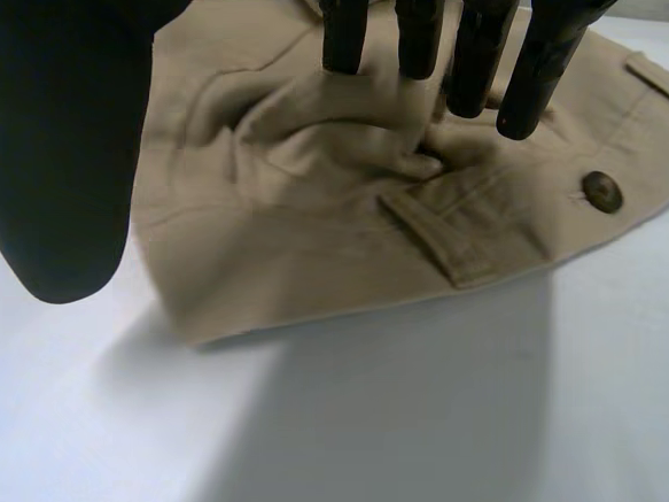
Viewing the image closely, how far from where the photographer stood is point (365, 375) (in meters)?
0.30

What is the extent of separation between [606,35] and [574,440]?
1.698 feet

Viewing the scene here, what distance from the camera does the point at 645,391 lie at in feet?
0.97

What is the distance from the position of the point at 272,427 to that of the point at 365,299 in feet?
0.34

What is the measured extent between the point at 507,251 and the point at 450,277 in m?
0.05

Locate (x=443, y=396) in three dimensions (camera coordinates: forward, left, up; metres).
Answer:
(0.294, -0.070, -0.094)

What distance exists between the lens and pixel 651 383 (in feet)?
0.98

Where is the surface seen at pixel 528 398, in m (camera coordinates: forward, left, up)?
(0.294, -0.125, -0.094)

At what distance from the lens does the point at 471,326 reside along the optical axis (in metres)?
0.32

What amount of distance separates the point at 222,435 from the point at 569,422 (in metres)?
0.22

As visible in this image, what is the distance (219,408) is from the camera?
28.9cm

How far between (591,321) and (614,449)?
0.289 feet

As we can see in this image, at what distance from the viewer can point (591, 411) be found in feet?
0.95

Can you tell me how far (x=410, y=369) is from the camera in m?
0.30

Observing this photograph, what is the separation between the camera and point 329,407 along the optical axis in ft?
0.95

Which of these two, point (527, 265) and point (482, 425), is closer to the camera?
point (482, 425)

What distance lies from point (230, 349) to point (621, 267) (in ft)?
1.00

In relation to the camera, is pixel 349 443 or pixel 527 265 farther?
pixel 527 265

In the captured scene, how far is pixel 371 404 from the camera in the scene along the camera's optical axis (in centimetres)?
29.1

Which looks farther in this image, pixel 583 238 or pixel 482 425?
pixel 583 238

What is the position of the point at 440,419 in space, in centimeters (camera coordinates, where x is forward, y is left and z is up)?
(28.5, -6.6, -10.5)
